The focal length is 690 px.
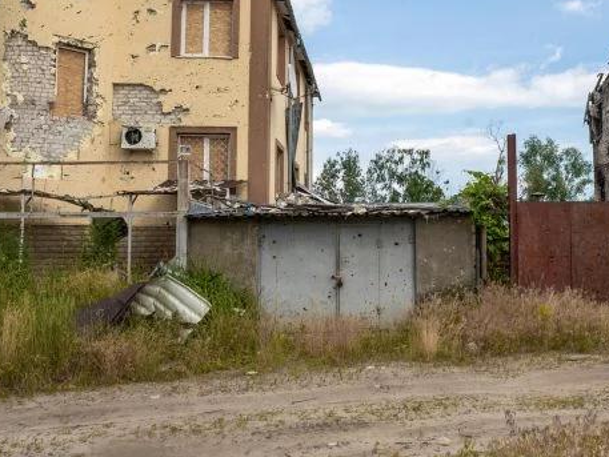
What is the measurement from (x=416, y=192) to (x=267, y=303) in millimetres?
15829

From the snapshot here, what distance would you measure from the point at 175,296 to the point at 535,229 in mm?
5928

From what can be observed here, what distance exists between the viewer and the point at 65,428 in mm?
6921

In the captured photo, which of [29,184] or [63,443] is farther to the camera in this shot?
[29,184]

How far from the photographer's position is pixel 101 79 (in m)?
17.0

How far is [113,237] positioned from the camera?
50.2 feet

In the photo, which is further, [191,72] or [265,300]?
[191,72]

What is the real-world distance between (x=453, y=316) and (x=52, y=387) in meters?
5.34

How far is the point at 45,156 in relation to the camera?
54.1 feet

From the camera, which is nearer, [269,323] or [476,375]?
[476,375]

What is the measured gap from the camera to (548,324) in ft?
30.9

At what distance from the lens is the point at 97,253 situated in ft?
49.0

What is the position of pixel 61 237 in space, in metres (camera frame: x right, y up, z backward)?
(-4.77, -0.16, -15.49)

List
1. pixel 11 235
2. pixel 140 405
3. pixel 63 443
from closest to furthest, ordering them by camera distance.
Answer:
1. pixel 63 443
2. pixel 140 405
3. pixel 11 235

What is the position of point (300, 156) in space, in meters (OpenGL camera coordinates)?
(0.00, 2.36, -23.00)

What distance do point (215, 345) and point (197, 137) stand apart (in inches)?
329

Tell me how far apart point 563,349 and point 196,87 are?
1109cm

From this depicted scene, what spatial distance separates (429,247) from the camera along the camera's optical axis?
12.1m

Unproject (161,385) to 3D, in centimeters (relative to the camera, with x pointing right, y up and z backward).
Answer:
(-154, -178, -852)

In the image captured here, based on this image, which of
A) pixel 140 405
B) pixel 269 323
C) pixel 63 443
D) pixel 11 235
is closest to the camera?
pixel 63 443

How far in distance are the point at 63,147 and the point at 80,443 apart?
1133cm

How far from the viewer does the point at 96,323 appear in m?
9.91

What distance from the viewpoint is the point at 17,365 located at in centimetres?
882
